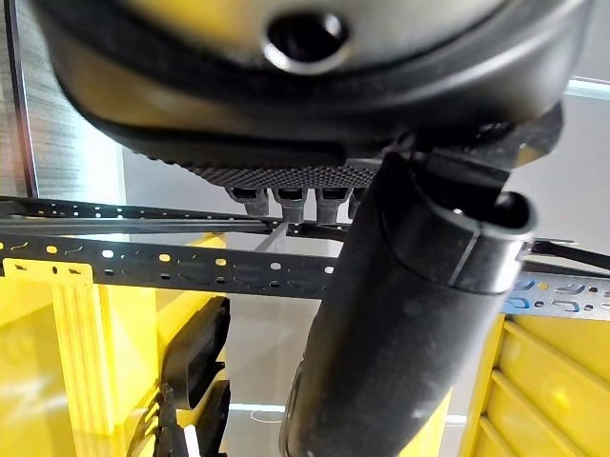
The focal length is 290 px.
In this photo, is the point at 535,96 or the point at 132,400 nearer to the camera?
the point at 535,96

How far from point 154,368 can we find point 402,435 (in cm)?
45.4

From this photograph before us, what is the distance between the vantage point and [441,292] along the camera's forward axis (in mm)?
68

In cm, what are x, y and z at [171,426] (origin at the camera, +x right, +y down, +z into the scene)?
(-20.4, 25.3, 39.9)

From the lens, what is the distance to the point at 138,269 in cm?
35.2

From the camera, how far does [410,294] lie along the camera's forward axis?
0.069 meters

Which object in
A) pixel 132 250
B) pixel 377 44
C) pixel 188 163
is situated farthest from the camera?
pixel 132 250

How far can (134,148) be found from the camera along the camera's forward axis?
66 mm

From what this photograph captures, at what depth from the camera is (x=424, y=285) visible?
6.8 cm

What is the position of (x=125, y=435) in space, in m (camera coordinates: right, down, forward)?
(-0.266, 0.266, 0.396)

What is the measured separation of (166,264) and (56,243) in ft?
0.423

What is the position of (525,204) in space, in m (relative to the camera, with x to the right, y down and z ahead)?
(0.045, -0.008, 0.063)

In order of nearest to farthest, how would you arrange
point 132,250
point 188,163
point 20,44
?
point 188,163 → point 132,250 → point 20,44

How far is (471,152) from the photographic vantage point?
5.8cm

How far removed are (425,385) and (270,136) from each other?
74 mm

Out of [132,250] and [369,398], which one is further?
[132,250]

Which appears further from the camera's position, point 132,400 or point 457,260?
point 132,400

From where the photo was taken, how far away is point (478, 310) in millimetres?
70

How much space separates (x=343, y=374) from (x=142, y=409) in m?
0.455

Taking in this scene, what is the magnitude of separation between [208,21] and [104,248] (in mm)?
390

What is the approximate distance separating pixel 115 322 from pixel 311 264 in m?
0.261

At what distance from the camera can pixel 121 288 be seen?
38.3cm

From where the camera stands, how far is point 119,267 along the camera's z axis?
1.149 ft
